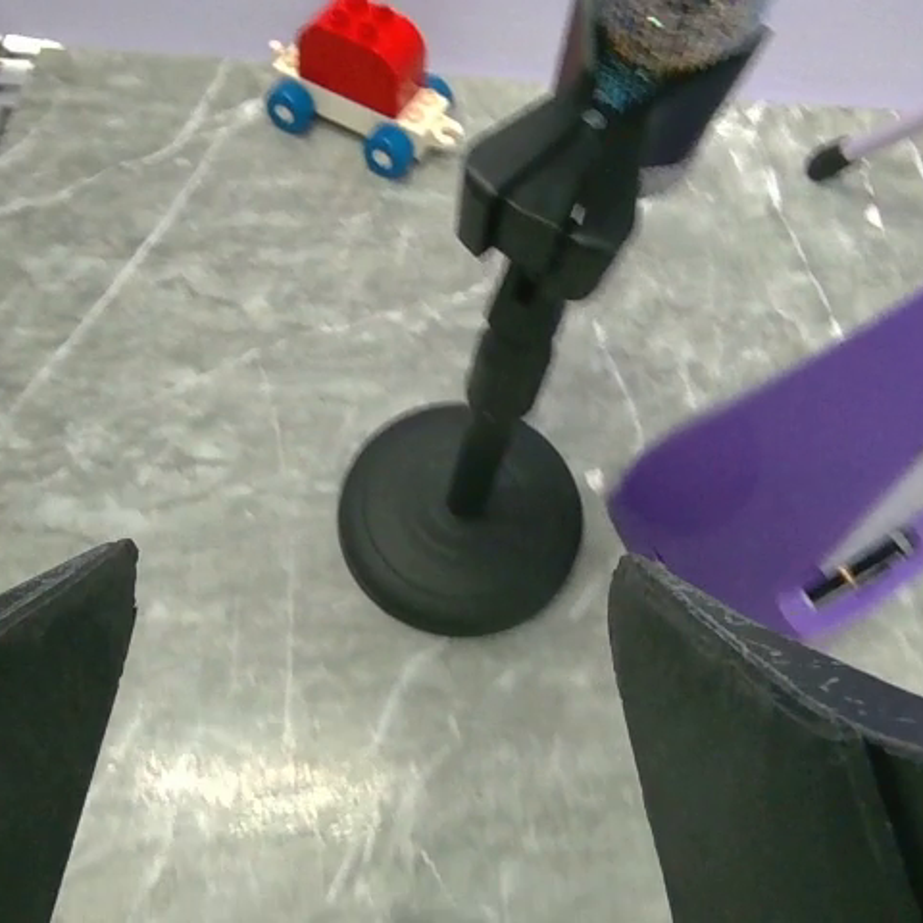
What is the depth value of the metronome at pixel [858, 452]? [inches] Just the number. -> 10.0
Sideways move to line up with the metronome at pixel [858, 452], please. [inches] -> 5.7 to the right
